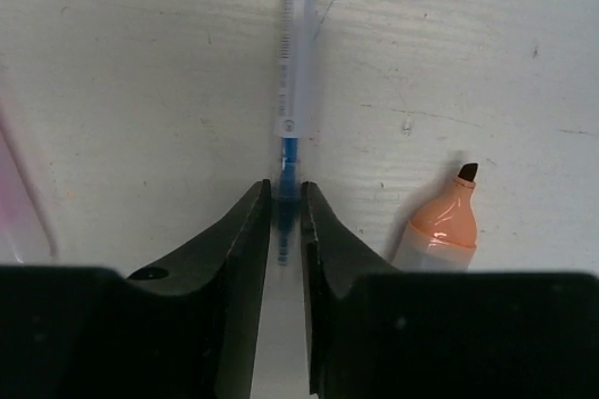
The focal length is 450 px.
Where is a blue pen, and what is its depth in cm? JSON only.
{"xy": [300, 18], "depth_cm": 13.9}
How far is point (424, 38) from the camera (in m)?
0.14
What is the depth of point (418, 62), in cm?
14.3
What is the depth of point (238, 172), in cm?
14.9
